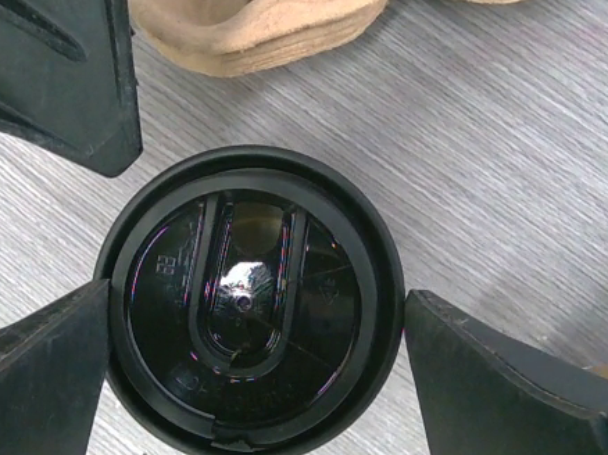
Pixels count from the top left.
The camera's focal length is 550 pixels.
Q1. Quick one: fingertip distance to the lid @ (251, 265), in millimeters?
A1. I estimate 11 millimeters.

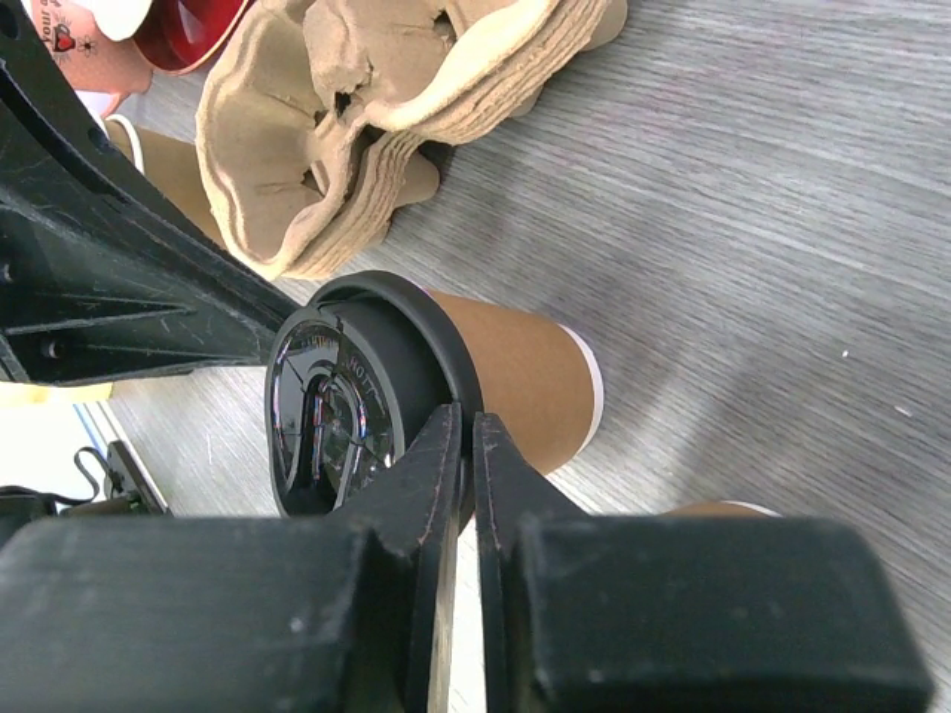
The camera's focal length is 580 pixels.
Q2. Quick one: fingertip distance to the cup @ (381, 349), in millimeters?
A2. I estimate 29 millimeters.

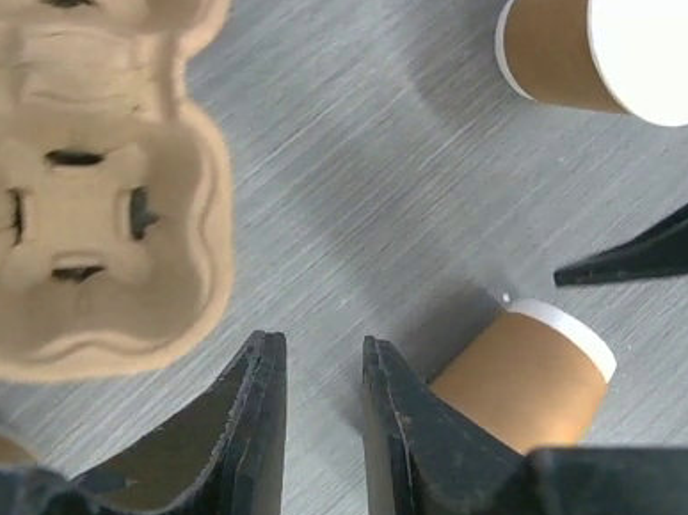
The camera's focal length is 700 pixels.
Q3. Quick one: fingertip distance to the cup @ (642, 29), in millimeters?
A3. I estimate 211 millimeters.

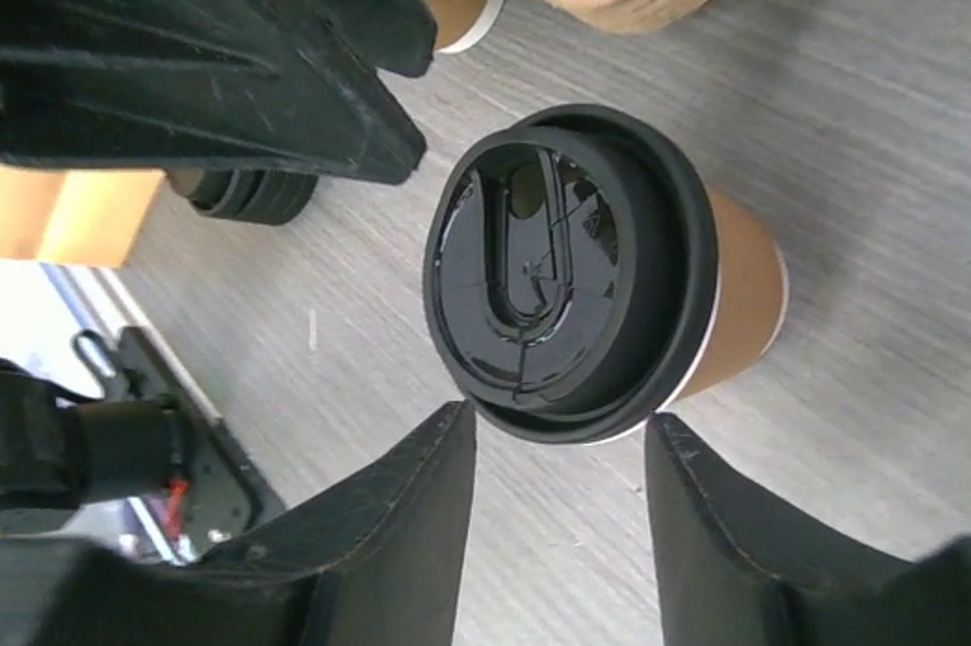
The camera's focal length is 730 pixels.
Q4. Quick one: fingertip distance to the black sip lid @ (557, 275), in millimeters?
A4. I estimate 43 millimeters.

